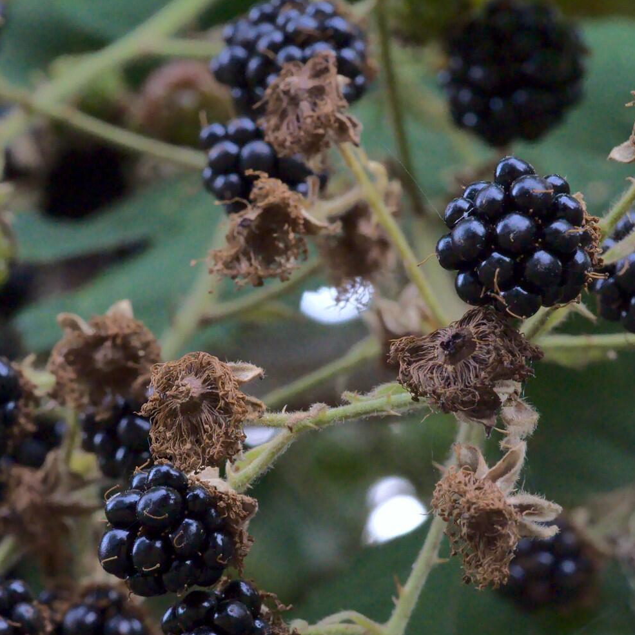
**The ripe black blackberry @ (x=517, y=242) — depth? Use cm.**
21.7

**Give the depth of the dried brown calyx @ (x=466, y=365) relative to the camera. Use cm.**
22.1

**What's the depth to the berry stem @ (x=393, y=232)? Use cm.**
24.6

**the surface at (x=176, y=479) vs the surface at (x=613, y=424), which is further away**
surface at (x=613, y=424)

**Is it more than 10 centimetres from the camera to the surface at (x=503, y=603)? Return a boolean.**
True

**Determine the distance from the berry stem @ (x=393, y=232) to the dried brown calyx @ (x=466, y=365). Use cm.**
3.2

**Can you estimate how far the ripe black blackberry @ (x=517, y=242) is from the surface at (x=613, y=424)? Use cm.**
10.4

